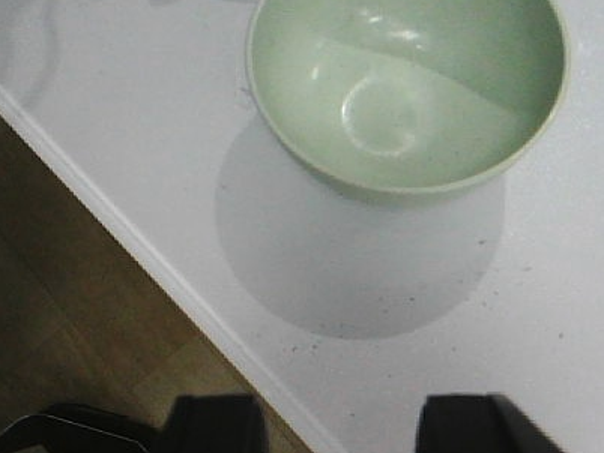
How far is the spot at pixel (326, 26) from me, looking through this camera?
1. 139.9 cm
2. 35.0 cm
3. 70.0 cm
2. 35.0 cm
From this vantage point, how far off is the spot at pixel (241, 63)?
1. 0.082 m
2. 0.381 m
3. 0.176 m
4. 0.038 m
2. 0.381 m
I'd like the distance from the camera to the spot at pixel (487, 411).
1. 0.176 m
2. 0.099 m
2. 0.099 m
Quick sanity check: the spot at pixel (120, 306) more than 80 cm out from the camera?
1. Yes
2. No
1. Yes
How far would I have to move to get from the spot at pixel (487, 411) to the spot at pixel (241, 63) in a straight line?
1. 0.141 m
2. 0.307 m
2. 0.307 m
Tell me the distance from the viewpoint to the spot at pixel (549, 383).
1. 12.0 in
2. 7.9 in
1. 12.0 in
